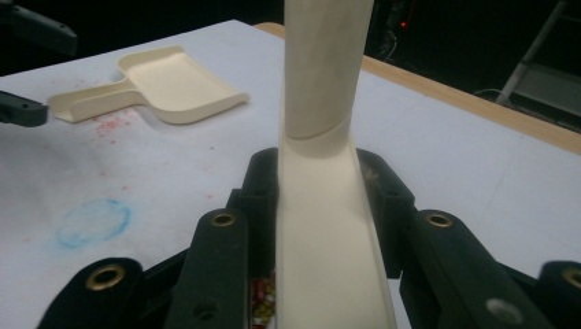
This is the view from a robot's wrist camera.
point (221,30) distance from lens	529 mm
camera depth of point (185,39)	491 mm
distance point (473,69) to point (185,39)	1534 mm
point (506,224)/point (473,69) closer to camera	point (506,224)
lens-to-point (381,154) distance	300 mm
